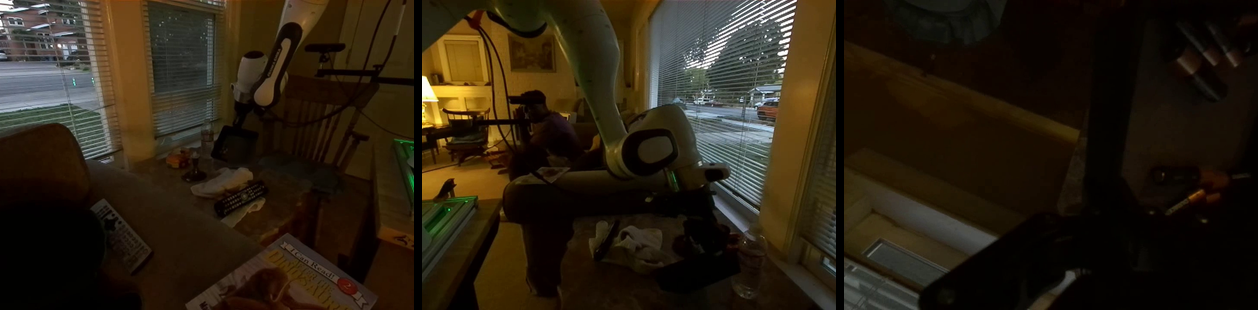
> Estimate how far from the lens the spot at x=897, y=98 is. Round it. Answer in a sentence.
The distance between the lens and the spot at x=897, y=98 is 95 centimetres.
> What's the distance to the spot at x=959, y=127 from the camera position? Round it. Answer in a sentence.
From where the picture was taken, the spot at x=959, y=127 is about 90 centimetres away.
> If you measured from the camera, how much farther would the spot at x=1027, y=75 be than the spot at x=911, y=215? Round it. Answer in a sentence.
The spot at x=1027, y=75 sits deeper in the scene than the spot at x=911, y=215, by 30 centimetres.
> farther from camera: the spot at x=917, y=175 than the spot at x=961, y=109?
no
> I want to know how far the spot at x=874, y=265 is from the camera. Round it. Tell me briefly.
The camera depth at the spot at x=874, y=265 is 57 centimetres.
